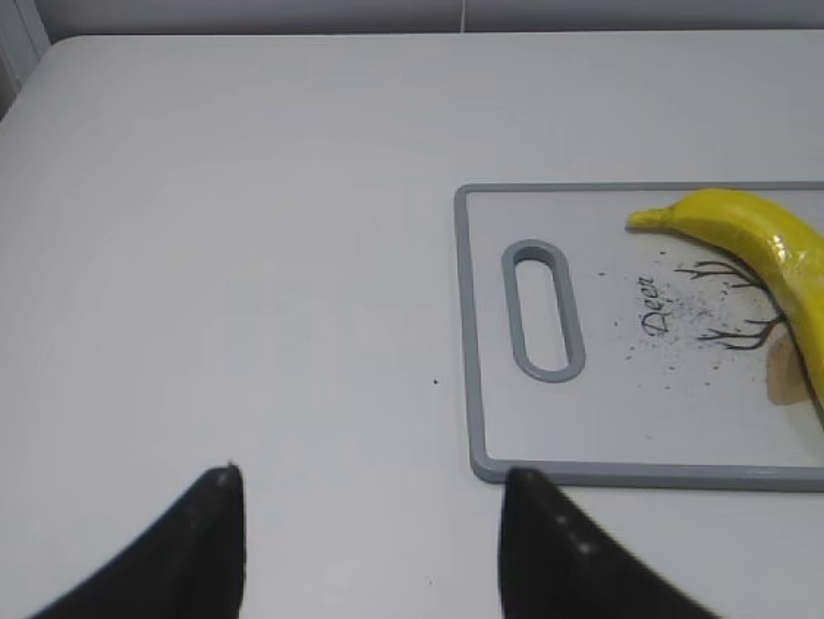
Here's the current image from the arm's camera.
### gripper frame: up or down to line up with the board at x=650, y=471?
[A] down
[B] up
[A] down

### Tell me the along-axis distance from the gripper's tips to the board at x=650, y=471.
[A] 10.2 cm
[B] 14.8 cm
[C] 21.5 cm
[C] 21.5 cm

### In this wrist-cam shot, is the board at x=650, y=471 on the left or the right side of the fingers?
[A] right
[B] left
[A] right

